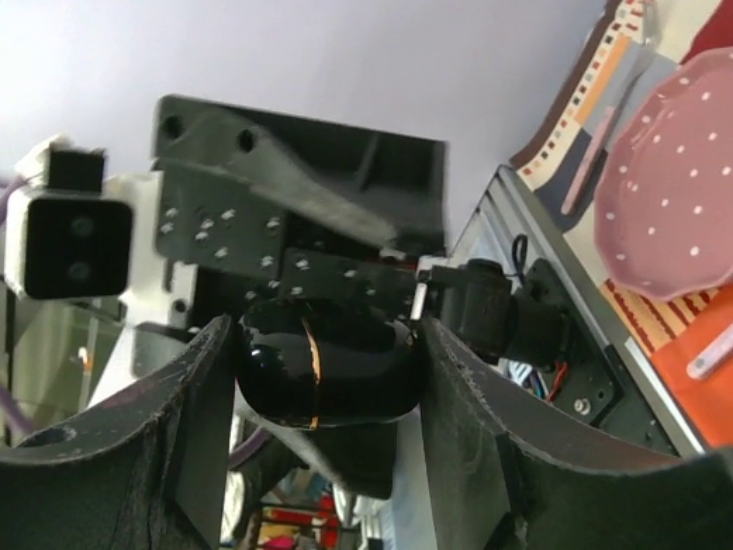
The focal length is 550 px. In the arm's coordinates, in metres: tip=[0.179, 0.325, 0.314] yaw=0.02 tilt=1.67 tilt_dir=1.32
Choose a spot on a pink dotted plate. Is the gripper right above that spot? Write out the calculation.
Pink dotted plate: pixel (695, 197)
Where the gripper would land: right of the image
Gap right in the image ≈ 0.011 m (measured parallel to the ground, though from here the point appears left of the landing spot)
Gap up in the image ≈ 0.253 m
Image right, in the arm's axes = (cos(yaw), sin(yaw)) = (cos(0.02), sin(0.02)) = (1.000, 0.020)
Image up, in the arm's axes = (-sin(yaw), cos(yaw)) = (-0.020, 1.000)
Move = gap right × image right + gap up × image up = 0.011 × (1.000, 0.020) + 0.253 × (-0.020, 1.000) = (0.006, 0.253) m
Goal = tip + move = (0.179, 0.325) + (0.006, 0.253) = (0.185, 0.578) m
Distance to move = √(0.006² + 0.253²) = 0.253 m
Lined up (within 0.02 m)? 0.253 ≥ 0.02, so no
